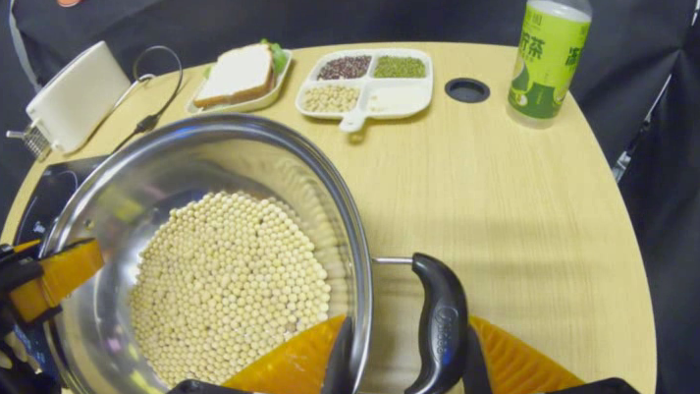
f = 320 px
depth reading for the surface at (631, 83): 49 cm
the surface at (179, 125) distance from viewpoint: 22 cm
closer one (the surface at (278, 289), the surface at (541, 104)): the surface at (278, 289)
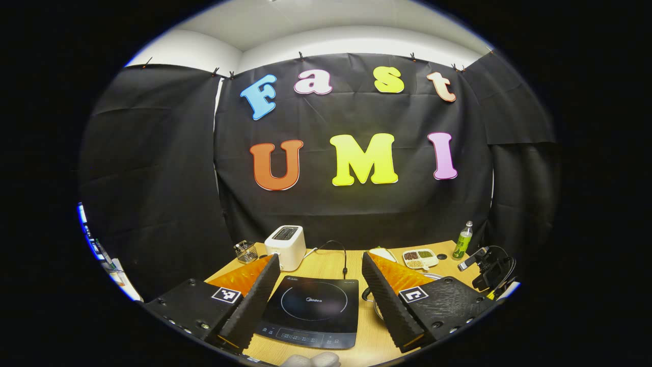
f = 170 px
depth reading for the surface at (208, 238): 71 cm
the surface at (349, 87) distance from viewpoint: 77 cm
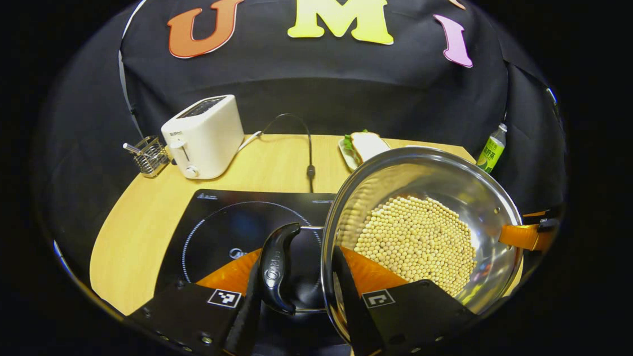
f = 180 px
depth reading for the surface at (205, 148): 30 cm
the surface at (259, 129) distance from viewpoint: 58 cm
